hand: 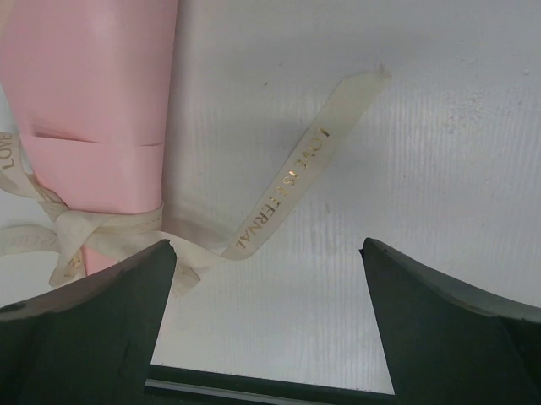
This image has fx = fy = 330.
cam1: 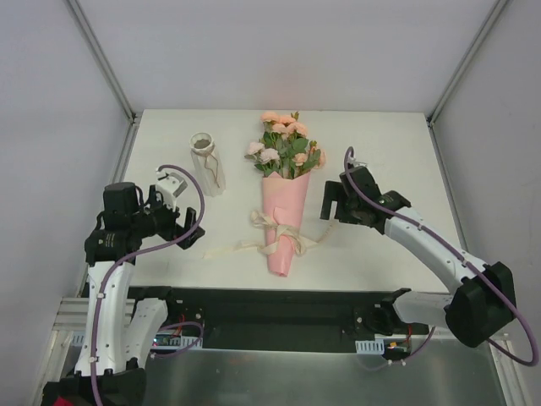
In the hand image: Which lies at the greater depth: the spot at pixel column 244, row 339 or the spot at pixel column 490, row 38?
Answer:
The spot at pixel column 244, row 339
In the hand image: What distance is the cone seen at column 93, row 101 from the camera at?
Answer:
About 20.4cm
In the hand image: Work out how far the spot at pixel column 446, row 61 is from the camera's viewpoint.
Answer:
About 20.9cm
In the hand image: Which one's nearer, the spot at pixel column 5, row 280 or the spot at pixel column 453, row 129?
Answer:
The spot at pixel column 453, row 129
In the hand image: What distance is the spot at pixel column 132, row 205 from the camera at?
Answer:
About 22.8cm
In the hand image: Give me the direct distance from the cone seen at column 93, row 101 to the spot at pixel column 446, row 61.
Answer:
About 22.5cm
